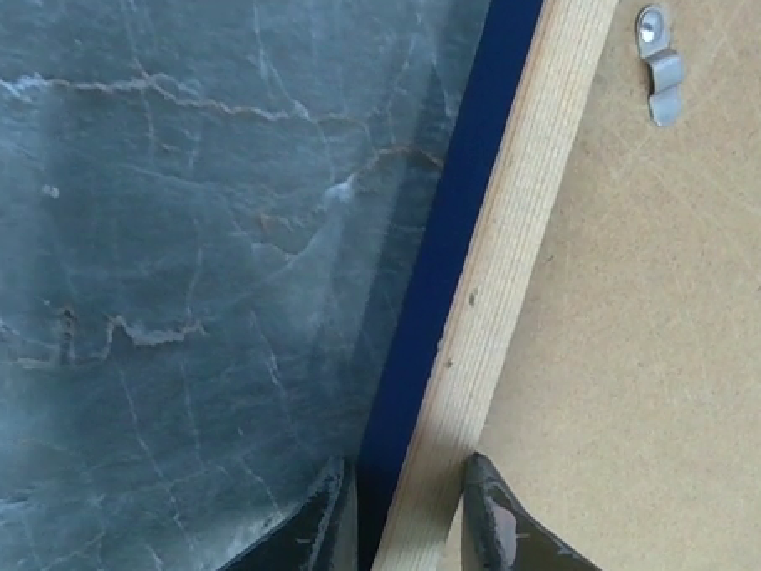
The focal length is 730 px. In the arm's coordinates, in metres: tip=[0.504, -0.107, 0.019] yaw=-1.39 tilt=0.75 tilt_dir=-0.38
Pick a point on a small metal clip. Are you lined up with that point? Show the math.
Small metal clip: pixel (652, 20)
Where the gripper would land, going straight down: (411, 472)
Offset right in the picture ≈ 0.051 m
Offset up in the picture ≈ 0.088 m
Picture right, in the arm's axes = (cos(yaw), sin(yaw)) = (cos(-1.39), sin(-1.39)) = (0.180, -0.984)
Picture up, in the arm's axes = (-sin(yaw), cos(yaw)) = (0.984, 0.180)
Move = offset right × picture right + offset up × picture up = 0.051 × (0.180, -0.984) + 0.088 × (0.984, 0.180) = (0.096, -0.034) m
Goal = tip + move = (0.504, -0.107) + (0.096, -0.034) = (0.600, -0.141) m
Length of the move = √(0.096² + (-0.034)²) = 0.102 m
Lined up (within 0.02 m)? 0.102 ≥ 0.02, so no
